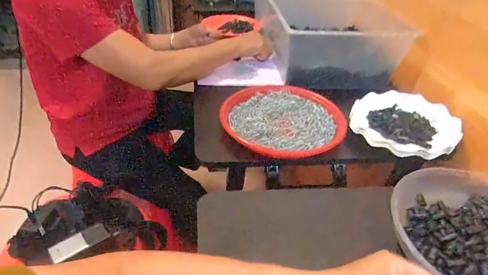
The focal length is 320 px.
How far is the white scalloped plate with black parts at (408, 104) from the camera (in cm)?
61.5
